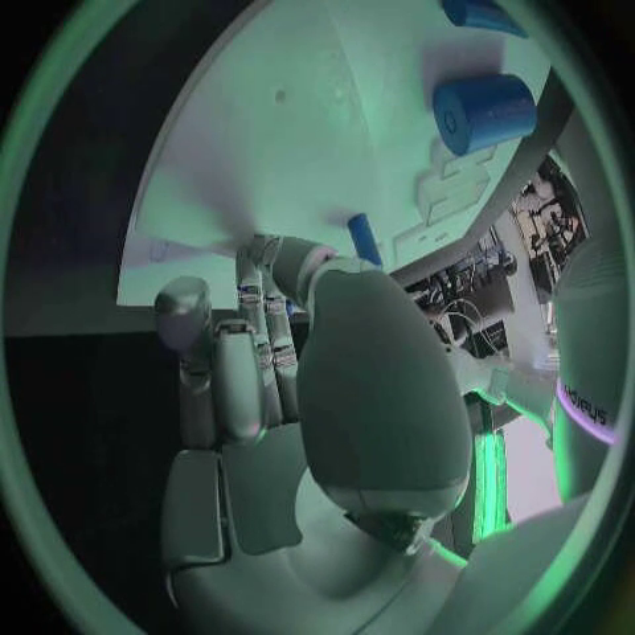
Relative to the camera, the short blue peg near column 363, row 240 sits at a depth of 12.1 centimeters.
Relative to the camera, the surface at column 426, row 156 sits at a depth of 9.4 centimeters.
Relative to the camera, the surface at column 226, row 277 sits at a depth of 16.0 centimeters.
